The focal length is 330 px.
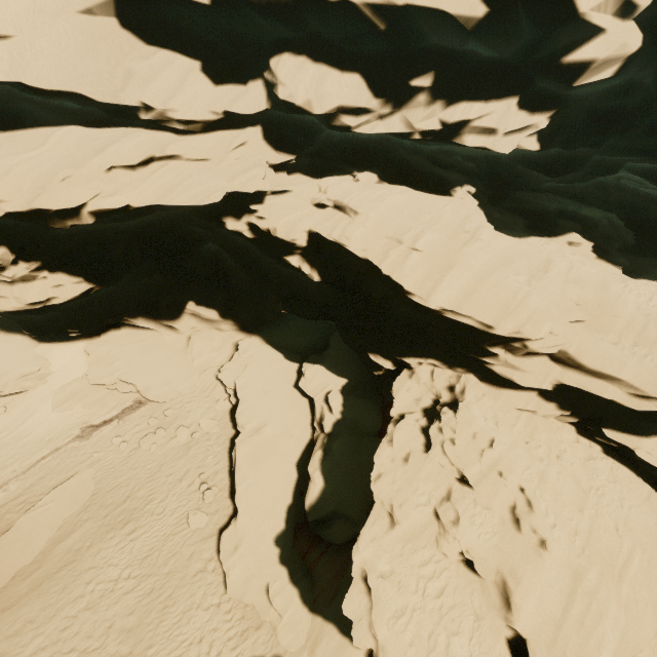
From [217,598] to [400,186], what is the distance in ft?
52.7

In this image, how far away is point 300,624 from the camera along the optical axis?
33.7 ft

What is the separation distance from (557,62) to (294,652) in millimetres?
18456

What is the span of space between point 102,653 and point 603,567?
14.9 metres

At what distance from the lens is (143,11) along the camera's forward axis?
374 inches

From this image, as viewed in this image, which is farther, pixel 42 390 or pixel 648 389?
pixel 42 390

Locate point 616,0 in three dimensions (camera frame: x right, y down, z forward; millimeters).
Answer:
(6715, -7648, 7660)

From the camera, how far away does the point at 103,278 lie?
14.8m

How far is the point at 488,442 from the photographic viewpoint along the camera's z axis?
10.2 m

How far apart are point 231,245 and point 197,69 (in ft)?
22.4

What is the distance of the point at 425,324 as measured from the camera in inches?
491

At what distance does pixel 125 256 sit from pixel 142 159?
5750 millimetres

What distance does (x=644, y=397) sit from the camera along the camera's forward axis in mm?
9578

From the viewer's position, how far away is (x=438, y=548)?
29.0 ft

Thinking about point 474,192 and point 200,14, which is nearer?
point 200,14

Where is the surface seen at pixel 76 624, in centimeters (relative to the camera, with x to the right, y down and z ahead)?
(-848, 997, 1105)

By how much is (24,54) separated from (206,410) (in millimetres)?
15184

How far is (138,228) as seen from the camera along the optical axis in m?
14.2

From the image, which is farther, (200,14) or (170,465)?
(170,465)

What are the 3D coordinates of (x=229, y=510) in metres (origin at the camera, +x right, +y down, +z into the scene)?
(-4.12, 7.57, 13.66)

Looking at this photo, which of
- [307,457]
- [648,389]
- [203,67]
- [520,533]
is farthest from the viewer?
[307,457]

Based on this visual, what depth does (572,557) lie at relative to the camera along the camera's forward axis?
813 cm

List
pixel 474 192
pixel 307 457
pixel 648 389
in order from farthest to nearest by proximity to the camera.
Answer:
pixel 307 457 > pixel 474 192 > pixel 648 389
